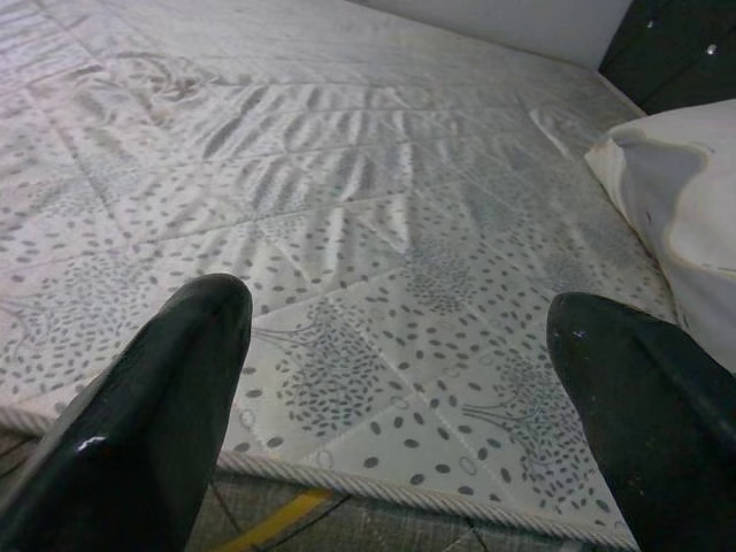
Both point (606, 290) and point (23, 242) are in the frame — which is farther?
point (606, 290)

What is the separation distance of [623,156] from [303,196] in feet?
1.50

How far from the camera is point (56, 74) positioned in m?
0.53

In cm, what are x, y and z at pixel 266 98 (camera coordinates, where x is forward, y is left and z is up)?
(61.5, 14.3, 23.5)

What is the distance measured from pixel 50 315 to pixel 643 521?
1.032ft

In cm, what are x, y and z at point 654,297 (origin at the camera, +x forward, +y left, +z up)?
(48.2, -29.2, -2.3)

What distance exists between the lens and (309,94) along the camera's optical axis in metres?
0.66

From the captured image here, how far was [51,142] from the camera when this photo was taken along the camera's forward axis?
1.372 feet

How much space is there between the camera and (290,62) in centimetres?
74.9

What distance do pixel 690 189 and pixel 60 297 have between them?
585mm

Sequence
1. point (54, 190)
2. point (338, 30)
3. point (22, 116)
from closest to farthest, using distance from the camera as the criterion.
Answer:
point (54, 190)
point (22, 116)
point (338, 30)

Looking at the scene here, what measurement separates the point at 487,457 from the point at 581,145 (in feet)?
2.26

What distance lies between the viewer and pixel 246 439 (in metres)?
0.25

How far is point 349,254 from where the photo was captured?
396 mm

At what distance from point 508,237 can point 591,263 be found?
0.317ft

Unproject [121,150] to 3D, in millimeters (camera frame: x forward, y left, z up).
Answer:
(435, 238, 118)

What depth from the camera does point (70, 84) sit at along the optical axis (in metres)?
0.51

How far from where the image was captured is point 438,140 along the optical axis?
2.128 feet

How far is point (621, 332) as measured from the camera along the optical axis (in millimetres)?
78

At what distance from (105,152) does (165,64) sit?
0.26 meters

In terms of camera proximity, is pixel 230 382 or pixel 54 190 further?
pixel 54 190

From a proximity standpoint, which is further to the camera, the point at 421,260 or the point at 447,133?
the point at 447,133

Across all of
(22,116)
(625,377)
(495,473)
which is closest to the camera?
(625,377)
